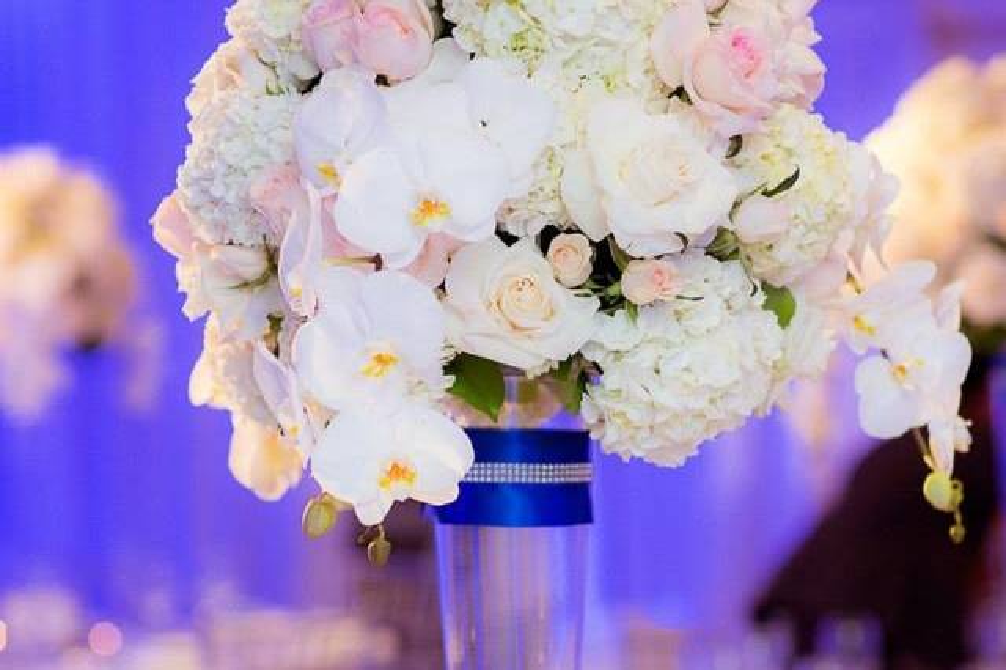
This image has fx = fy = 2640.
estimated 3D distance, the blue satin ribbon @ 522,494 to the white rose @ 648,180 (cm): 26.4
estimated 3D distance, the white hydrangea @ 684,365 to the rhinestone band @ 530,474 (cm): 17.0
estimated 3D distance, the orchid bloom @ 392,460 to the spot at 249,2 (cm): 34.6
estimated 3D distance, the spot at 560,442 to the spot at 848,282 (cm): 24.3
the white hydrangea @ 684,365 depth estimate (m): 1.649
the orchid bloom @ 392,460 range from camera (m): 1.587
